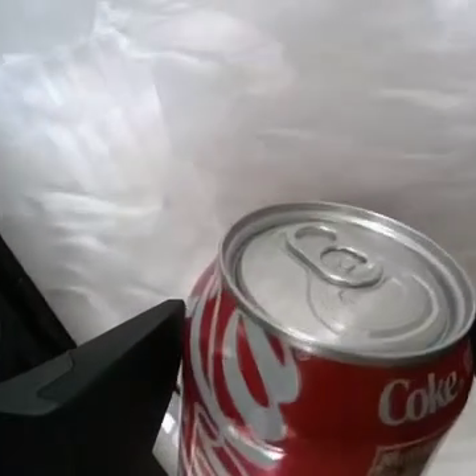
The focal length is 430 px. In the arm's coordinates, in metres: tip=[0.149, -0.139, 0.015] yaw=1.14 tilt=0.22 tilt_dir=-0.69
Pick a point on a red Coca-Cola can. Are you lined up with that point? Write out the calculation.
Red Coca-Cola can: pixel (328, 376)
Going straight down, the gripper lands at: (320, 316)
Gap right in the image ~ 0.000 m
Gap up in the image ~ 0.011 m (measured parallel to the ground, though from here the point appears below the landing spot)
Image right, in the arm's axes = (cos(yaw), sin(yaw)) = (cos(1.14), sin(1.14)) = (0.418, 0.909)
Image up, in the arm's axes = (-sin(yaw), cos(yaw)) = (-0.909, 0.418)
Move = gap right * image right + gap up * image up = 0.000 * (0.418, 0.909) + 0.011 * (-0.909, 0.418) = (-0.010, 0.005) m
New position = tip + move = (0.149, -0.139) + (-0.010, 0.005) = (0.139, -0.134) m
Length of the move = sqrt((-0.010)**2 + 0.005**2) = 0.011 m
Lined up (within 0.02 m)? 0.011 < 0.02, so yes
